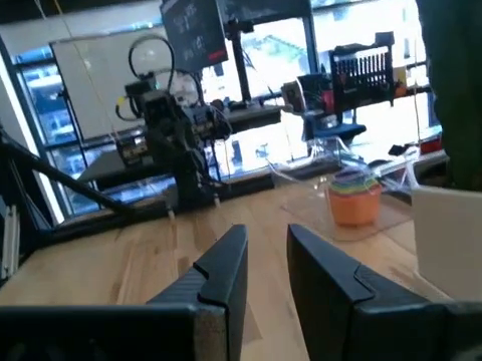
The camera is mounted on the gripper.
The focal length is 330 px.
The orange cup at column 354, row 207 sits 43.9 cm from the gripper's fingertips.
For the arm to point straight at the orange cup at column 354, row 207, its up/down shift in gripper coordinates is 16.2 cm down.
